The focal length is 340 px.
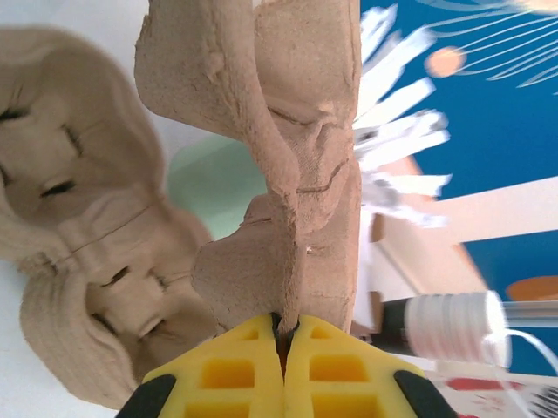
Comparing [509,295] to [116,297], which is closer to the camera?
[116,297]

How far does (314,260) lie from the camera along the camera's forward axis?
0.343 feet

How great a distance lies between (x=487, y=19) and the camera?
34.1 cm

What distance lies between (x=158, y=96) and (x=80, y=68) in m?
0.126

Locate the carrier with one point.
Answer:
[296,174]

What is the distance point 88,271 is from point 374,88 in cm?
23.3

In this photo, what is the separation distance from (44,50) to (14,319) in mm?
164

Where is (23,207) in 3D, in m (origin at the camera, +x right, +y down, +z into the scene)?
(-0.132, 0.000, 0.176)

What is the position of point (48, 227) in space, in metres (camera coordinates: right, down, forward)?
(-0.109, 0.009, 0.161)

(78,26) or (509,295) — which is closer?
(78,26)

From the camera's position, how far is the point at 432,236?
2.075ft

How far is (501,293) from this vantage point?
725 mm

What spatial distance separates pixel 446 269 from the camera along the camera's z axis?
70.7cm

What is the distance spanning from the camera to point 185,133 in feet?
1.151

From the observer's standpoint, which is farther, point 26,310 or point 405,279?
point 405,279

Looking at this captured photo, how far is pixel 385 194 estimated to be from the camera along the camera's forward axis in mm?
262

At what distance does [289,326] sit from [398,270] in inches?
27.23

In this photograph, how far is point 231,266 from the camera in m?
0.113
